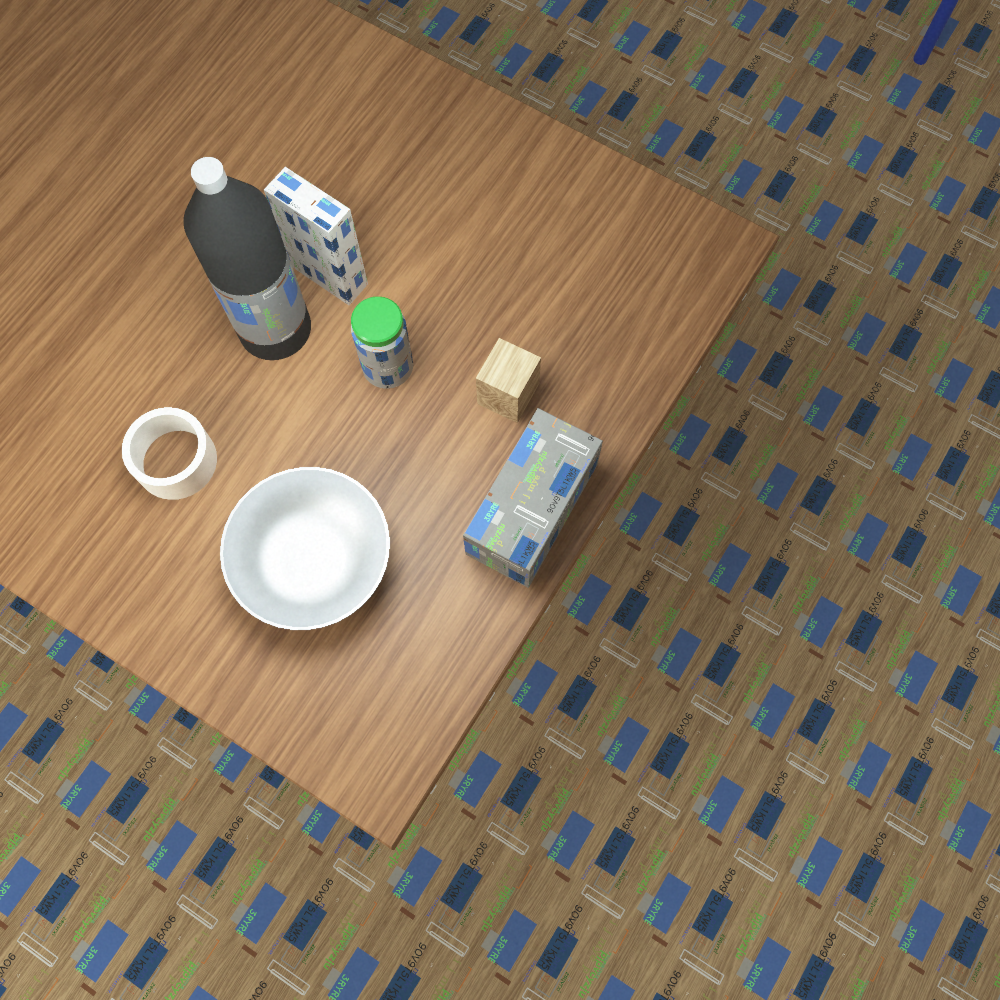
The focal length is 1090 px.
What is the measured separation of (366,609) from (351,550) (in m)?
0.069

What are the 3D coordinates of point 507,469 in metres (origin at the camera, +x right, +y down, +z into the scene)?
(0.008, -0.033, 1.166)

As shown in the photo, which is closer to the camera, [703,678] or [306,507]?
[306,507]

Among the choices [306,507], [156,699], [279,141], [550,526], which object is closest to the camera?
[550,526]

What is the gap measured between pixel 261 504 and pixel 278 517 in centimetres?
2.6

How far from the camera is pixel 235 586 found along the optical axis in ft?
3.815

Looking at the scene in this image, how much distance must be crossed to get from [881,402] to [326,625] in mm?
1279

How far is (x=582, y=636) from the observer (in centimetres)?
187.2

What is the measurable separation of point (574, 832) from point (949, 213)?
1.387 metres

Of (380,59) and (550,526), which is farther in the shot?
(380,59)

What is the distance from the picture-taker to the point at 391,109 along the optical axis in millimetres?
1405

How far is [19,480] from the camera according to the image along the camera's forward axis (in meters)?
1.247

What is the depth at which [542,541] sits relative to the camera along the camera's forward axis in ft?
3.742

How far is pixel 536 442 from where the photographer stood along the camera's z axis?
1176 millimetres

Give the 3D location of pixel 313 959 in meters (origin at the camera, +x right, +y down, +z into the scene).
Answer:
(-0.293, 0.722, 1.712)

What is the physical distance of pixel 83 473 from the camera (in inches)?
49.18

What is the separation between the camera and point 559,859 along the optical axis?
5.764ft
